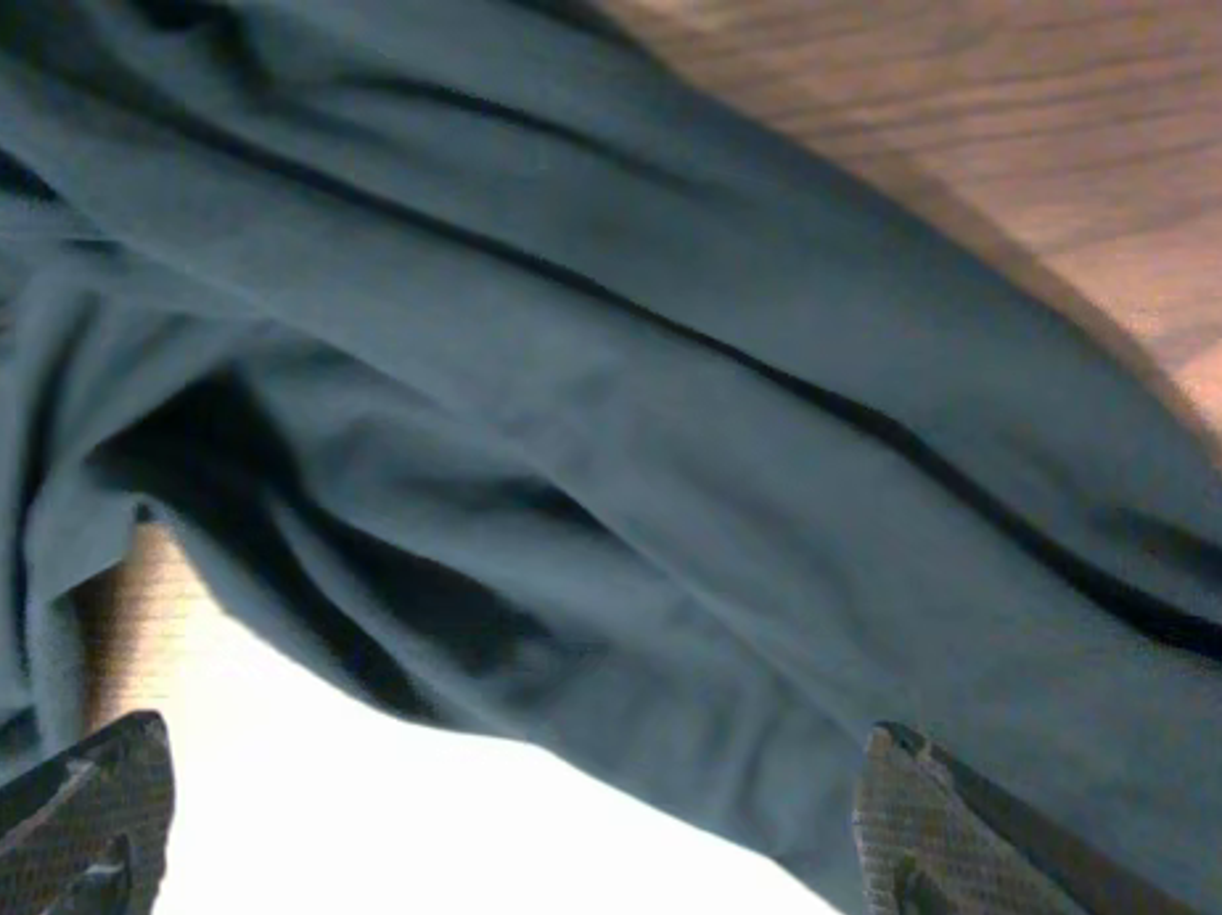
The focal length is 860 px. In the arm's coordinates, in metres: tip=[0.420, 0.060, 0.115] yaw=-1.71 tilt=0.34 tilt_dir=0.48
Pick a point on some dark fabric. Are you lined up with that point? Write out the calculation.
Dark fabric: at (339, 278)
Where the gripper would land: (618, 536)
Gap right in the image ~ -0.070 m
Gap up in the image ~ 0.063 m
Image right, in the arm's axes = (cos(yaw), sin(yaw)) = (cos(-1.71), sin(-1.71)) = (-0.139, -0.990)
Image up, in the arm's axes = (-sin(yaw), cos(yaw)) = (0.990, -0.139)
Move = gap right * image right + gap up * image up = -0.070 * (-0.139, -0.990) + 0.063 * (0.990, -0.139) = (0.072, 0.061) m
Target = tip + move = (0.420, 0.060) + (0.072, 0.061) = (0.492, 0.121) m
Length of the move = sqrt(0.072**2 + 0.061**2) = 0.094 m
Lined up (within 0.02 m)? 0.094 >= 0.02, so no
